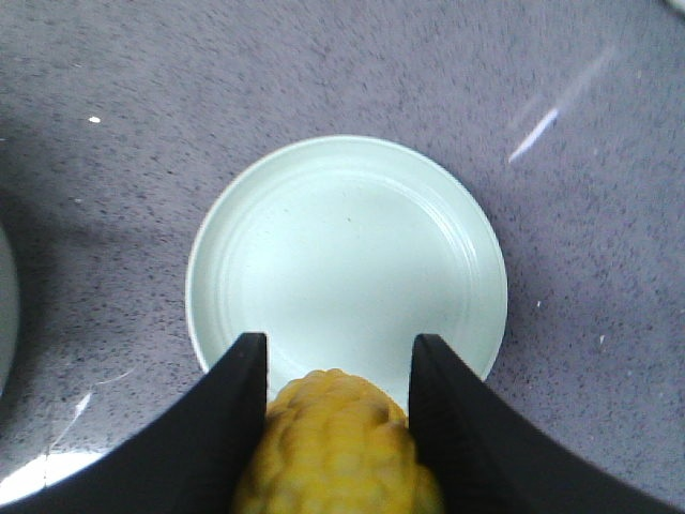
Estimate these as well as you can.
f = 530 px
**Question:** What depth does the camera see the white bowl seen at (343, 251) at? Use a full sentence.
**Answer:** The camera sees the white bowl seen at (343, 251) at a depth of 35.2 centimeters.

